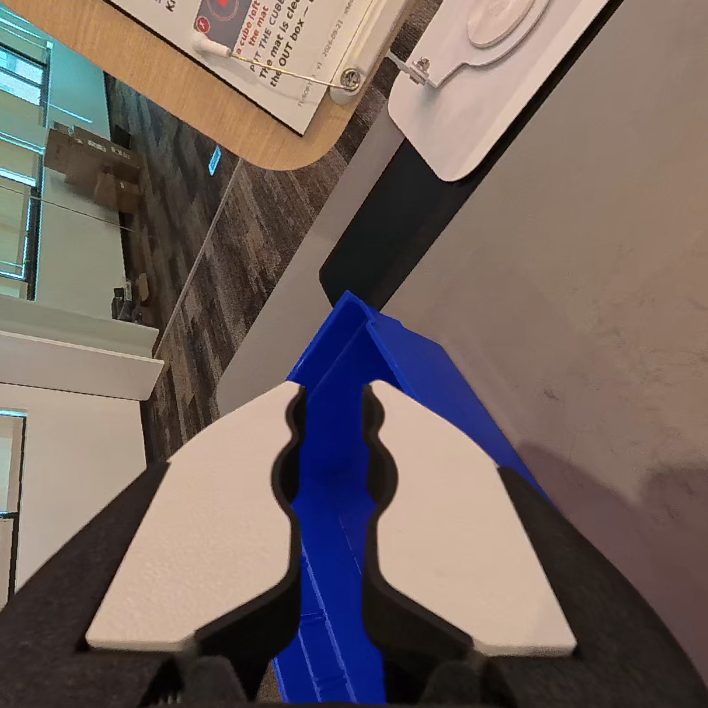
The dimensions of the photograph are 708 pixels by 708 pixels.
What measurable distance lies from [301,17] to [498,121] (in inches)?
6.62

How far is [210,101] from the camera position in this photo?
321mm

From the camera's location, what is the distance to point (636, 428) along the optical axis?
0.266 meters

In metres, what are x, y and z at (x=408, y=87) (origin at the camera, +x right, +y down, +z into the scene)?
(0.048, -0.242, 0.484)

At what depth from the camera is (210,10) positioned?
0.966ft

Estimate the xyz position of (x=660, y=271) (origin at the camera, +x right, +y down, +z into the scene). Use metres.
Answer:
(0.171, -0.042, 0.279)

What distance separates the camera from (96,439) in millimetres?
2998

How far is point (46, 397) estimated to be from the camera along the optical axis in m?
3.020

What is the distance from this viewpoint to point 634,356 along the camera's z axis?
27.7 cm

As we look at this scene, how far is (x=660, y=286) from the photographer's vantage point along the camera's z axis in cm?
27.7

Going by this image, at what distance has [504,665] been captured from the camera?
5.7 cm

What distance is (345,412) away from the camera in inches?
15.88

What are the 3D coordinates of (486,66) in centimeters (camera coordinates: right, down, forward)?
(10.3, -22.0, 41.3)
